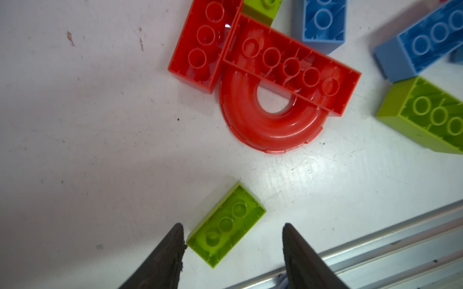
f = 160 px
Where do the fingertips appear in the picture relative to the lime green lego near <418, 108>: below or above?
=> below
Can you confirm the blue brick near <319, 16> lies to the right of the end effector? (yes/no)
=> yes
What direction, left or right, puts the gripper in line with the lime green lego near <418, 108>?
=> right
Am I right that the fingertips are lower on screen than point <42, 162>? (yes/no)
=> yes
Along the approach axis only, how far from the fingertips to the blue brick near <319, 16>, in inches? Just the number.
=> 3.2
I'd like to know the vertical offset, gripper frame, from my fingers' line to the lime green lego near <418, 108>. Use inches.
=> up by 2.1
